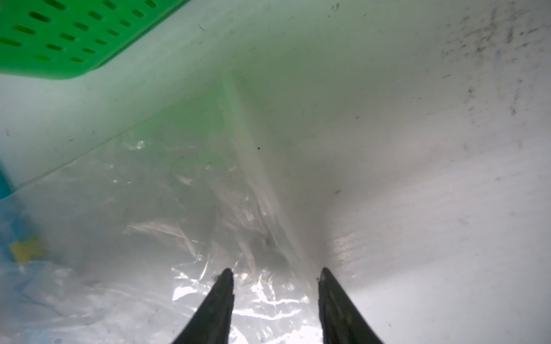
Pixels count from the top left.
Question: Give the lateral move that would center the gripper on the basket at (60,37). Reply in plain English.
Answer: Compared with the fingertips, the basket at (60,37) sits off to the side by 8.5 centimeters to the left.

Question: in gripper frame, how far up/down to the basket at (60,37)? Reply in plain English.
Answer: The TCP, moving up or down in the gripper frame to center on the basket at (60,37), needs to go 9.7 centimeters up.

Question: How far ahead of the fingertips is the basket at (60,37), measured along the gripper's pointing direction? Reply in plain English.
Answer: For the fingertips to be even with the basket at (60,37), the arm must advance 2.8 centimeters.

